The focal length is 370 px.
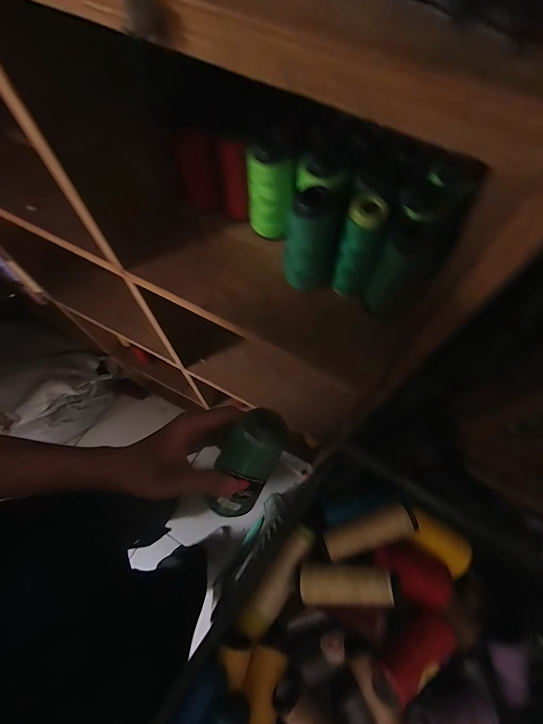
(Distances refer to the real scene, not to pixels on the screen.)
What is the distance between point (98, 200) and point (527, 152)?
617 millimetres

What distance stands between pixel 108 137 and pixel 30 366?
32.67 inches

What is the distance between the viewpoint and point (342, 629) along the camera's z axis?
1.538 feet

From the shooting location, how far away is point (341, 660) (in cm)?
44.6

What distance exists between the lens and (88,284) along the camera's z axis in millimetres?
782

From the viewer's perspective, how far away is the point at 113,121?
1.598ft

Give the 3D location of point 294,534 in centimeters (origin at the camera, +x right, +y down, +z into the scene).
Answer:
(2.9, 21.8, 46.4)

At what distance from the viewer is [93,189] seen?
571mm

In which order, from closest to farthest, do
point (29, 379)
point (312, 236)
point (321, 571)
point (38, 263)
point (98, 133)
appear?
point (312, 236), point (321, 571), point (98, 133), point (38, 263), point (29, 379)

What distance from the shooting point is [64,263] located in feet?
2.328

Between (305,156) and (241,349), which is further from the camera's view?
(241,349)

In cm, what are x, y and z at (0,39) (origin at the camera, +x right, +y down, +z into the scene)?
(-22.4, -26.7, 30.4)

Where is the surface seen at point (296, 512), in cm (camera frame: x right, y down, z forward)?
(3.4, 20.2, 49.1)

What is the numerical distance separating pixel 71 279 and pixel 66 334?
0.419 meters

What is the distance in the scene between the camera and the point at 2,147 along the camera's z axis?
55.7 centimetres

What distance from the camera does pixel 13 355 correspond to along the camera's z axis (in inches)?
41.63

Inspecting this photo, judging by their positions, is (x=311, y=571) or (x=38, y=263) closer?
(x=311, y=571)

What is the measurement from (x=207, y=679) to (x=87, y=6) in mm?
574

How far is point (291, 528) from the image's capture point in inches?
18.72

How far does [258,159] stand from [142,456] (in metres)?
0.304

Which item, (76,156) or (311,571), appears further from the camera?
(76,156)

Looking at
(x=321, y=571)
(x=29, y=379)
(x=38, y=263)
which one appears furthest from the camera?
(x=29, y=379)

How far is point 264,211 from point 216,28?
0.821 feet
